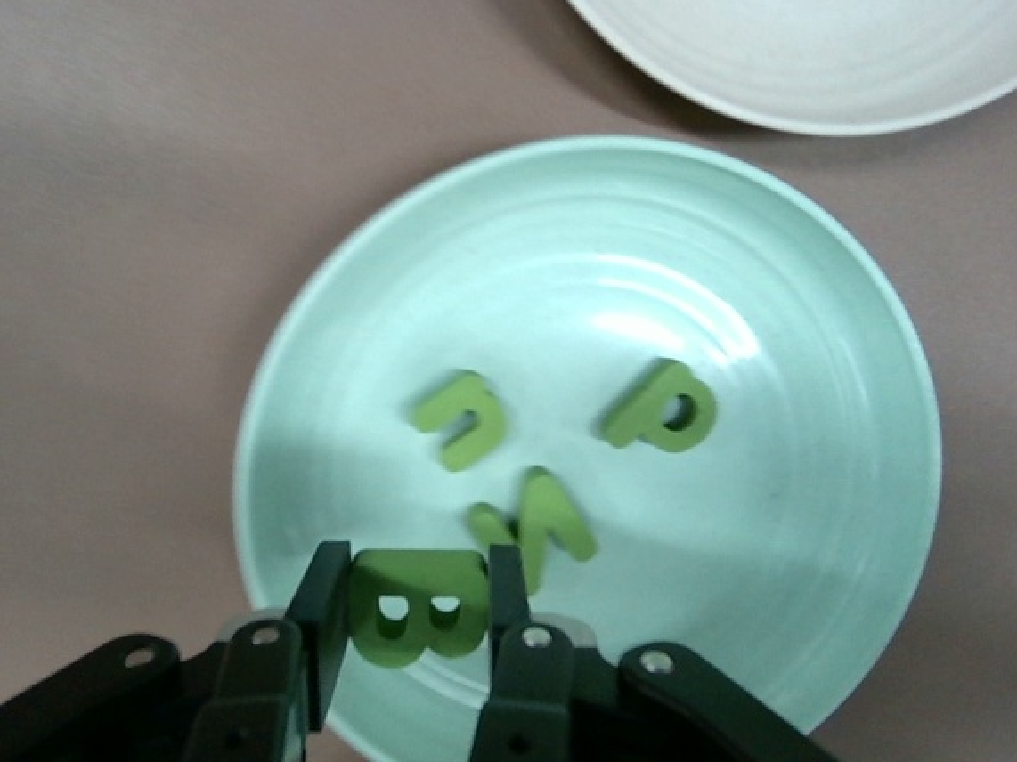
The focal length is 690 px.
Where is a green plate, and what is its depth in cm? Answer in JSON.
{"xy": [553, 267], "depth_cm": 20.2}
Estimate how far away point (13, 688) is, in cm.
21.6
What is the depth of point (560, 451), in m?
0.212
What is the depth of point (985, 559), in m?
0.234
